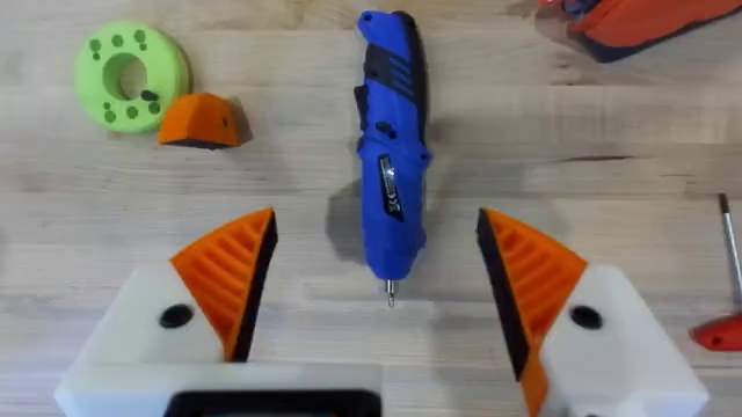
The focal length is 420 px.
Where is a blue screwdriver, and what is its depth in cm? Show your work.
Position in the image: (392, 138)
Opposite edges: (358, 157), (429, 156)
Span in the image = sqrt((429 - 358)^2 + (157 - 156)^2) = 71 px
Actual span: about 5.4 cm
Depth = focal length * actual span / span in the image = 420 * 5.4 / 71 = 31.9 cm
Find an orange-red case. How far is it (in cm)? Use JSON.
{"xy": [632, 27], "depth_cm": 28.5}
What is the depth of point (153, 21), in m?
0.353
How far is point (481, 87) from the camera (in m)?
0.343
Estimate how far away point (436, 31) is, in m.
0.341
